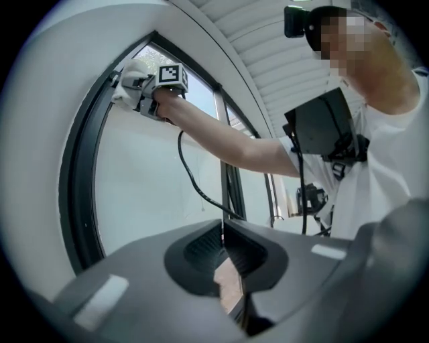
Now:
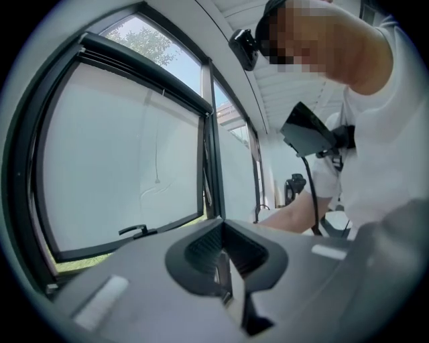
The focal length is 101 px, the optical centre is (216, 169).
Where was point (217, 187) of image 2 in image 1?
[240, 205]
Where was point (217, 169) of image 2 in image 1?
[239, 189]
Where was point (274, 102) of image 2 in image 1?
[279, 115]
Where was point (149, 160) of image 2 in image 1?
[188, 189]
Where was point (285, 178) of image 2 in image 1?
[296, 187]
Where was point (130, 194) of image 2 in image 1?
[176, 218]
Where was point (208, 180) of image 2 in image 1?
[232, 200]
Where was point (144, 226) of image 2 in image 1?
hidden
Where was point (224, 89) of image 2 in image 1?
[233, 110]
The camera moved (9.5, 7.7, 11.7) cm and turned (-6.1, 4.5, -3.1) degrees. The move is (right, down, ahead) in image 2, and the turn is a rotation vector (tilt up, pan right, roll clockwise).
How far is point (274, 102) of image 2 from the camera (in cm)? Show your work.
Same point in image 1: (279, 115)
Lens distortion: too large to triangulate
Depth ≈ 154.7 cm
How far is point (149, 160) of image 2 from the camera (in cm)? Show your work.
Same point in image 1: (188, 189)
Lens distortion: too large to triangulate
Depth ≈ 38.0 cm
